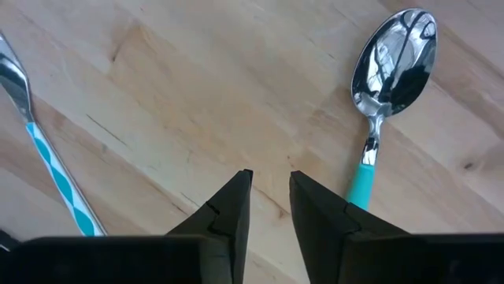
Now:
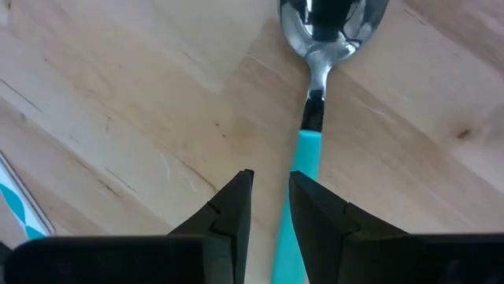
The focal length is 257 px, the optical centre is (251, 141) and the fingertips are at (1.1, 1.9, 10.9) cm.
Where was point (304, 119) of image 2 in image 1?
[362, 156]
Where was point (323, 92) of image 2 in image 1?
[376, 137]
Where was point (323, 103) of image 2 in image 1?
[377, 145]
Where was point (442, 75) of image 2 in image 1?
[456, 127]
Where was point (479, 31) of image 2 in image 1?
[479, 101]
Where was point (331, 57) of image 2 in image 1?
[384, 113]
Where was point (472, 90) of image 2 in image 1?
[474, 137]
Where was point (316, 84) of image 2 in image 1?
[373, 131]
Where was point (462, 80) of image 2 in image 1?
[468, 131]
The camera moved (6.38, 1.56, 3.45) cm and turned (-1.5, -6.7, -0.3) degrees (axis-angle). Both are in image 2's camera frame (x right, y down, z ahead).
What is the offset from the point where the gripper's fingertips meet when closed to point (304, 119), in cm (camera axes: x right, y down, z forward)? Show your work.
In image 1: (362, 156)
Lens distortion: small
With the camera's turn undone = (362, 156) rotated by (1.5, 6.7, 0.3) degrees = (399, 151)
Parallax in x = 399 − 304 = 95 px
Pixels from centre = 399 − 251 = 148 px
Depth = (focal length × move right − pixels from centre × move ahead) ÷ parallax = (257 × 6.38 − 148 × 3.45) ÷ 95 = (1639.66 − 510.6) ÷ 95 = 1129.06 ÷ 95 = 11.9 cm
Right of the camera = (x − centre x) × depth ÷ focal length = (304 − 251) × 11.9 ÷ 257 = 2.5 cm
Down from the camera = (y − centre y) × depth ÷ focal length = (119 − 141) × 11.9 ÷ 257 = -1.0 cm
Offset = (right, down, depth) − fingertips = (2.5, -1.0, 11.9) − (1.1, 1.9, 10.9) = (1.4, -2.9, 1.0) cm
Between the fingers? no
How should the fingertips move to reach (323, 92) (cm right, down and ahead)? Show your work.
In image 1: (376, 137)
Lens distortion: small
With the camera's turn undone = (376, 137) rotated by (1.5, 6.7, 0.3) degrees = (416, 131)
Parallax in x = 416 − 323 = 93 px
Pixels from centre = 416 − 251 = 165 px
Depth = (focal length × move right − pixels from centre × move ahead) ÷ parallax = (257 × 6.38 − 165 × 3.45) ÷ 93 = (1639.66 − 569.25) ÷ 93 = 1070.41 ÷ 93 = 11.5 cm
Right of the camera = (x − centre x) × depth ÷ focal length = (323 − 251) × 11.5 ÷ 257 = 3.2 cm
Down from the camera = (y − centre y) × depth ÷ focal length = (92 − 141) × 11.5 ÷ 257 = -2.2 cm
Offset = (right, down, depth) − fingertips = (3.2, -2.2, 11.5) − (1.1, 1.9, 10.9) = (2.1, -4.1, 0.6) cm
Between the fingers? no
